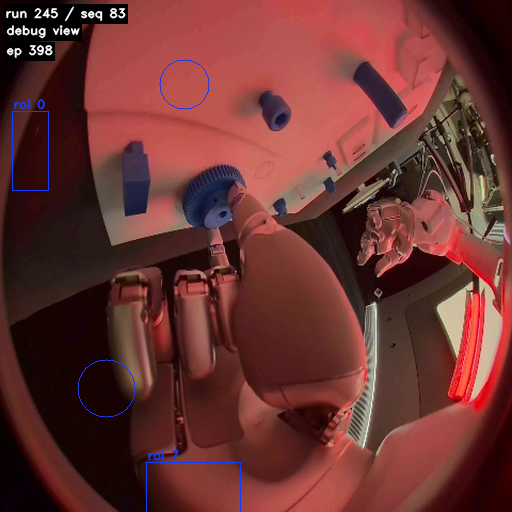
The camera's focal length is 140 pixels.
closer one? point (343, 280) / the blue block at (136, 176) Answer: The blue block at (136, 176)
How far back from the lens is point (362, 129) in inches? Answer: ~4.8 inches
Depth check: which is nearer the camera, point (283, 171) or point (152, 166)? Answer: Point (152, 166)
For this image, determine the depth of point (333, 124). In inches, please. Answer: ~4.2 inches
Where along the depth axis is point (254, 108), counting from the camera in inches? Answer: ~2.6 inches
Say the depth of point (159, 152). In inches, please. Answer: ~2.5 inches
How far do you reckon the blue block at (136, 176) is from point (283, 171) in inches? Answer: ~5.8 inches
